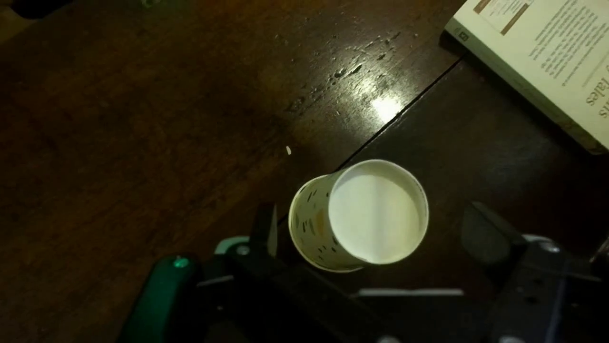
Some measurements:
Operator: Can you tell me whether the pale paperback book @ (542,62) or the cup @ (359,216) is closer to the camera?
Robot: It's the cup.
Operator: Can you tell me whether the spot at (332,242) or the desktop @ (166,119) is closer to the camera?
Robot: It's the spot at (332,242).
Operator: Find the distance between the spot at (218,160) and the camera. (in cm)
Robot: The spot at (218,160) sits about 32 cm away.
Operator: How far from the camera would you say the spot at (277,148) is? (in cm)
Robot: Estimated at 32 cm.
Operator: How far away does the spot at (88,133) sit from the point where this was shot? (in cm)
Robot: I'd say 32 cm.
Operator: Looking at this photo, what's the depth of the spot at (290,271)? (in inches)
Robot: Maybe 4 in.
